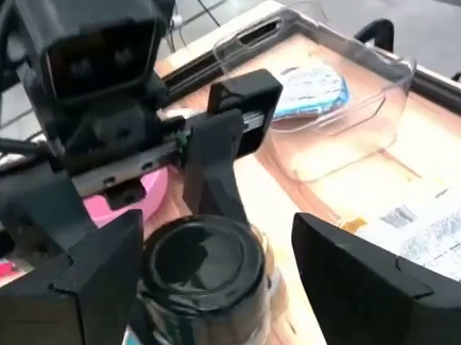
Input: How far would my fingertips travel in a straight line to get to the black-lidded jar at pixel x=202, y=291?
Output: 20 millimetres, roughly.
